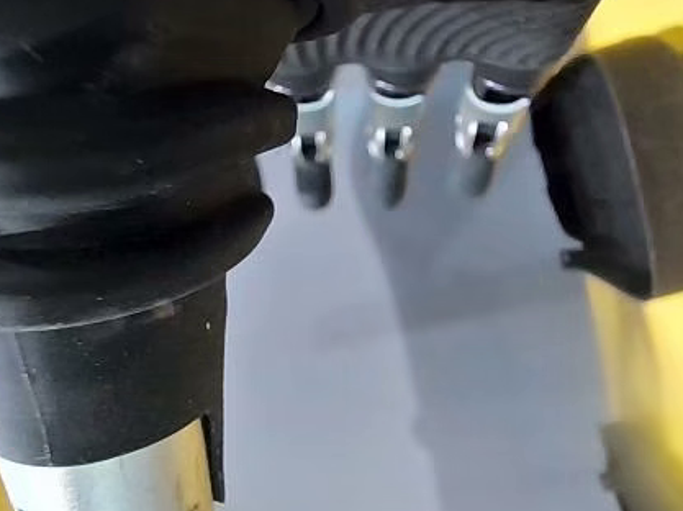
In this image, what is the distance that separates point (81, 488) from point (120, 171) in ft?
0.200

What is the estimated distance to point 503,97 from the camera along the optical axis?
6.03 inches

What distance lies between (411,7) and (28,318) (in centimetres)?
8.1

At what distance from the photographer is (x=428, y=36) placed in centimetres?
10.1

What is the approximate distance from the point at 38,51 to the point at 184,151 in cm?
1.7

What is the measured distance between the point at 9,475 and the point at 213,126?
7.0cm

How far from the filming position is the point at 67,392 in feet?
0.243

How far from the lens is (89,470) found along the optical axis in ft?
0.268

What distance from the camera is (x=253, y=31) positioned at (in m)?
0.062

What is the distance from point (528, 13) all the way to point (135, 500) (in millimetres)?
118

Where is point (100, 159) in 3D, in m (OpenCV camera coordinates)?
(-0.025, -0.010, 0.051)

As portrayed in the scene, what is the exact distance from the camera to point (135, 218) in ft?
0.197

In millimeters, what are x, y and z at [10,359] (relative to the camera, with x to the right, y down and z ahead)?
(-47, 15, 67)

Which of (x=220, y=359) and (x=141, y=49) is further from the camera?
(x=220, y=359)

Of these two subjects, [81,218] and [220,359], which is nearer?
[81,218]

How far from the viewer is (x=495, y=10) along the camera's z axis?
0.097 m

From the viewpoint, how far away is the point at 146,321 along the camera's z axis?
71mm

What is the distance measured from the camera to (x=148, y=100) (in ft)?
0.178

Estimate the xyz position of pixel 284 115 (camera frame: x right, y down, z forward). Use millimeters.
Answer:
(-8, -20, 71)

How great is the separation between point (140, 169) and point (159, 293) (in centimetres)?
1.8
